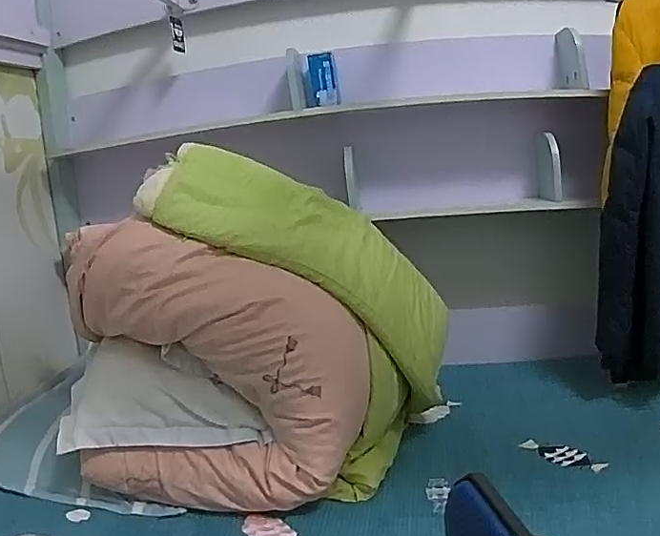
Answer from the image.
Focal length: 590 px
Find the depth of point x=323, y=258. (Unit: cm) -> 97.7 centimeters
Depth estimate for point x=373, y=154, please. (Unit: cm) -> 134.5 centimeters
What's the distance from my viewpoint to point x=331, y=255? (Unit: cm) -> 99.7 centimeters
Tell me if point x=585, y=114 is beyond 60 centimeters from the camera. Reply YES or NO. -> YES
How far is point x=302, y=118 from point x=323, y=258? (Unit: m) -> 0.494 meters
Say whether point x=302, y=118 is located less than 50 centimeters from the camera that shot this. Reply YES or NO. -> NO
